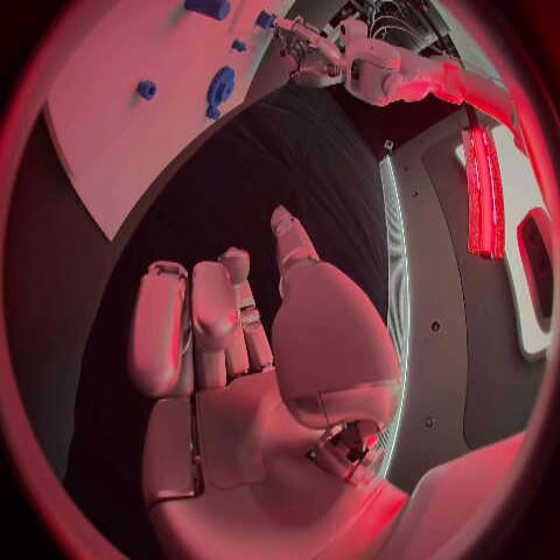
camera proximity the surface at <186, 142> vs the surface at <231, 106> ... the surface at <186, 142>
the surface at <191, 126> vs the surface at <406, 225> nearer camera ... the surface at <191, 126>
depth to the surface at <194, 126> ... 19.8 centimeters
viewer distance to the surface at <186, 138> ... 20.0 centimeters
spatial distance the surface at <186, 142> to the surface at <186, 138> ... 0.9 centimeters
